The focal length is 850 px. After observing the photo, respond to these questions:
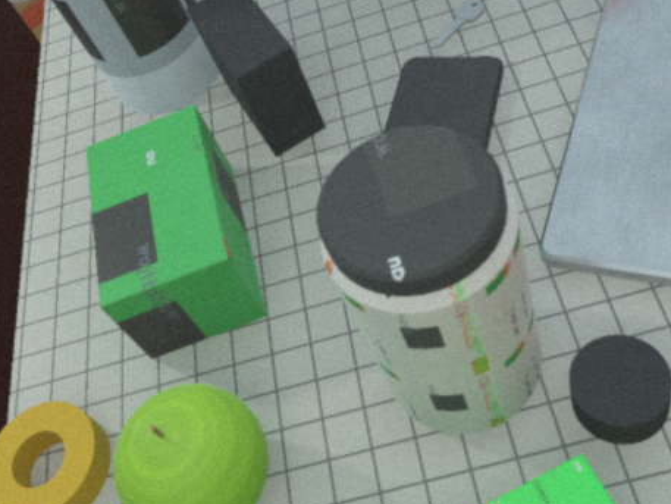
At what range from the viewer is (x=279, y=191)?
0.55 meters

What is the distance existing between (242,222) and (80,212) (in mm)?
131

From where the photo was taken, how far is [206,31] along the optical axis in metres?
0.54

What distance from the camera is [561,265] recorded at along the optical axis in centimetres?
45.9

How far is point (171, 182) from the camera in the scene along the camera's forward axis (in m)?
0.49

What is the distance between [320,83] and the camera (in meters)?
0.59

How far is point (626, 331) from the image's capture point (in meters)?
0.43

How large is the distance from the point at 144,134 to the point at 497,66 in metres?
0.23

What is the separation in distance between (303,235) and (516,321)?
0.636 ft

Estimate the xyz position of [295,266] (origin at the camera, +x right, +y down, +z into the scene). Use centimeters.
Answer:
(-2.4, 0.9, 51.3)

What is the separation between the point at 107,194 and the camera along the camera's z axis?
496 mm

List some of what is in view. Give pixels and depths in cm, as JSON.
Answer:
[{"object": "jar", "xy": [435, 275], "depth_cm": 30.7}, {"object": "box", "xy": [171, 235], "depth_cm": 46.5}, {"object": "cap", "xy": [620, 388], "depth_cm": 39.6}]

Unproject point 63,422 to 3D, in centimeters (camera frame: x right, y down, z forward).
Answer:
(-15.1, 9.5, 47.4)

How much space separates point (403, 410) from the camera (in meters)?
0.45
